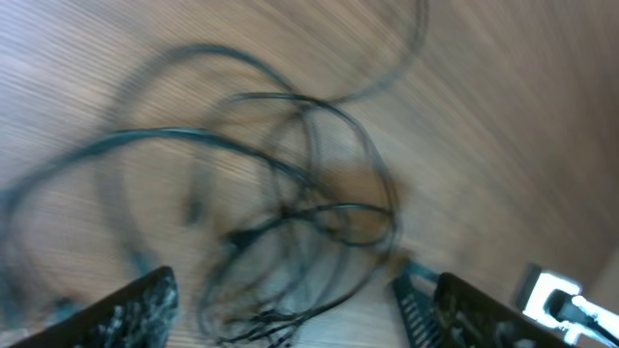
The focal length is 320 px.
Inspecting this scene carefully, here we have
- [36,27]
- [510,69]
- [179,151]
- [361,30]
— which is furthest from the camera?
[510,69]

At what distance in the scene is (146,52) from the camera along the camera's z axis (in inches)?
6.83

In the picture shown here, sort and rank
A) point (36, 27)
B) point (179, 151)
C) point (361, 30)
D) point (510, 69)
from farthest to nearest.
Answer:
point (510, 69) > point (361, 30) > point (179, 151) > point (36, 27)

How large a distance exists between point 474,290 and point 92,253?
0.686ft

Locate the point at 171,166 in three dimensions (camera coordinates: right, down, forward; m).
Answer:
(-0.087, -0.005, 0.198)

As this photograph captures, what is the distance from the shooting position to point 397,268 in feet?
1.087

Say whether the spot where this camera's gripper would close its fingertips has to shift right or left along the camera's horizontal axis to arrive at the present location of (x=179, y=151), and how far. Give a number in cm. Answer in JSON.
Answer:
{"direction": "left", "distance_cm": 8.1}

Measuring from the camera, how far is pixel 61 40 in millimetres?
156

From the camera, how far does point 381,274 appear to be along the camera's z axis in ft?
1.055

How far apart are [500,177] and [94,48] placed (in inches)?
15.90

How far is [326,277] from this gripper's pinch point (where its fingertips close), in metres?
0.203

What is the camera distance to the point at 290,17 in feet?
0.670

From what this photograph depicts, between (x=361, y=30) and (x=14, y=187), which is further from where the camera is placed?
(x=361, y=30)

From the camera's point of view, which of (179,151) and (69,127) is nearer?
(69,127)

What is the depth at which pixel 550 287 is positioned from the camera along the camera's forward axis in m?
0.225

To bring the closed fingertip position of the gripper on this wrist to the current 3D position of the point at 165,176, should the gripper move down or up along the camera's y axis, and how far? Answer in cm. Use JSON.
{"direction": "up", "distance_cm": 3.3}

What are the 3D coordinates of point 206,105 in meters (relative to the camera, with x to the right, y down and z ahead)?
(-0.065, -0.043, 0.196)

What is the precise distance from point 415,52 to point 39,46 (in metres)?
0.248

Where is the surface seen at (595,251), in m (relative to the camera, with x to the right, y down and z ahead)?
(0.544, 0.147, 0.591)

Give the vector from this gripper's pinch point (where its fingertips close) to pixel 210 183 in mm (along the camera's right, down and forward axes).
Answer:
(-66, -28, 117)

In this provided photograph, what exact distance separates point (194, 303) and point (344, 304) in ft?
0.480

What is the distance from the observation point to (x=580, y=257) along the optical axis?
56.6cm

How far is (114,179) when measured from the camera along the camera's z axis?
7.27 inches

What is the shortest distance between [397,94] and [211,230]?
0.183 meters

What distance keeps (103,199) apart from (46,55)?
0.081 meters

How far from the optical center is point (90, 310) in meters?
0.065

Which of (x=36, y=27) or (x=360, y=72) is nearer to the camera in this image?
(x=36, y=27)
